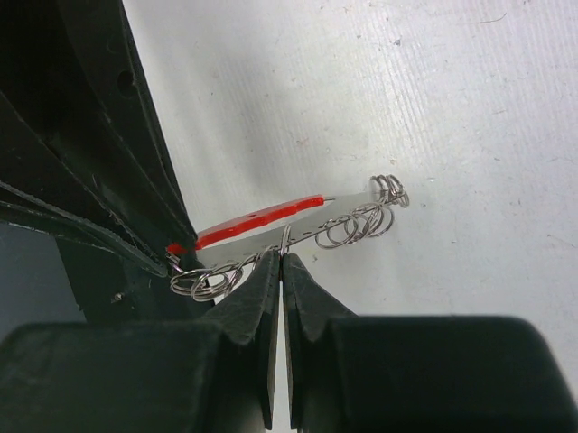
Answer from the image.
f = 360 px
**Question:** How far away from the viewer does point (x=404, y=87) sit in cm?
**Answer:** Around 28 cm.

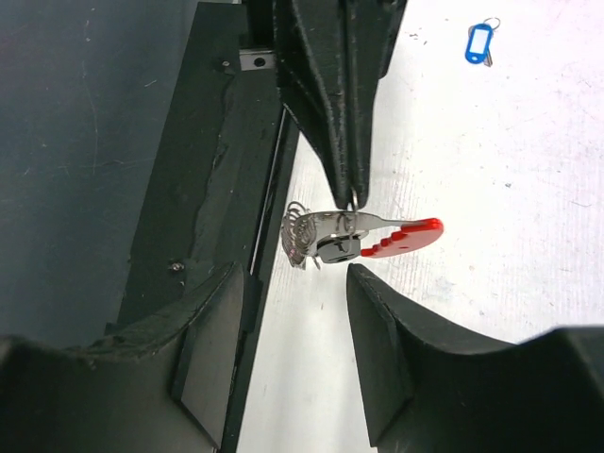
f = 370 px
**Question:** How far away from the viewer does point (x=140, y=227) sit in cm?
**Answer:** Around 41 cm.

